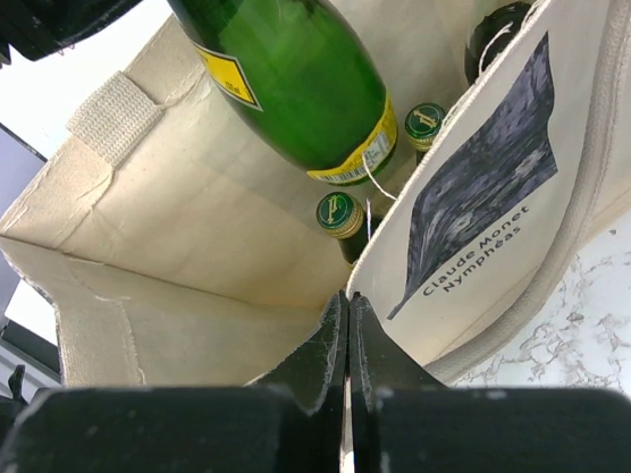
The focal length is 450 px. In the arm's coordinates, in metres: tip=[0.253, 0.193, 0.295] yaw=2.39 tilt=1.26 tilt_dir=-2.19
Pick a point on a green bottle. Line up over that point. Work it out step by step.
Green bottle: pixel (287, 61)
Where the gripper would land: (476, 371)
Gap right in the picture ≈ -0.021 m
Gap up in the picture ≈ 0.100 m
Picture right, in the arm's axes = (cos(yaw), sin(yaw)) = (cos(2.39), sin(2.39)) = (-0.731, 0.683)
Picture up, in the arm's axes = (-sin(yaw), cos(yaw)) = (-0.683, -0.731)
Move = gap right · picture right + gap up · picture up = -0.021 · (-0.731, 0.683) + 0.100 · (-0.683, -0.731) = (-0.053, -0.087) m
Target = tip + move = (0.253, 0.193) + (-0.053, -0.087) = (0.200, 0.106) m
Length of the move = √((-0.053)² + (-0.087)²) = 0.102 m
Already lined up (within 0.02 m)? 0.102 ≥ 0.02, so no
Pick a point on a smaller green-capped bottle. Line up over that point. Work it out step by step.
Smaller green-capped bottle: pixel (341, 213)
Where the gripper would land: (476, 371)
Gap right in the picture ≈ -0.047 m
Gap up in the picture ≈ 0.083 m
Picture right, in the arm's axes = (cos(yaw), sin(yaw)) = (cos(2.39), sin(2.39)) = (-0.731, 0.683)
Picture up, in the arm's axes = (-sin(yaw), cos(yaw)) = (-0.683, -0.731)
Move = gap right · picture right + gap up · picture up = -0.047 · (-0.731, 0.683) + 0.083 · (-0.683, -0.731) = (-0.022, -0.093) m
Target = tip + move = (0.253, 0.193) + (-0.022, -0.093) = (0.231, 0.100) m
Length of the move = √((-0.022)² + (-0.093)²) = 0.096 m
Already lined up (within 0.02 m)? 0.096 ≥ 0.02, so no
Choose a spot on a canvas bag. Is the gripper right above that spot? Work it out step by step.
Canvas bag: pixel (179, 254)
Where the gripper would land: (476, 371)
Gap right in the picture ≈ -0.145 m
Gap up in the picture ≈ 0.062 m
Picture right, in the arm's axes = (cos(yaw), sin(yaw)) = (cos(2.39), sin(2.39)) = (-0.731, 0.683)
Picture up, in the arm's axes = (-sin(yaw), cos(yaw)) = (-0.683, -0.731)
Move = gap right · picture right + gap up · picture up = -0.145 · (-0.731, 0.683) + 0.062 · (-0.683, -0.731) = (0.064, -0.144) m
Target = tip + move = (0.253, 0.193) + (0.064, -0.144) = (0.317, 0.049) m
Length of the move = √(0.064² + (-0.144)²) = 0.158 m
Lined up (within 0.02 m)? 0.158 ≥ 0.02, so no
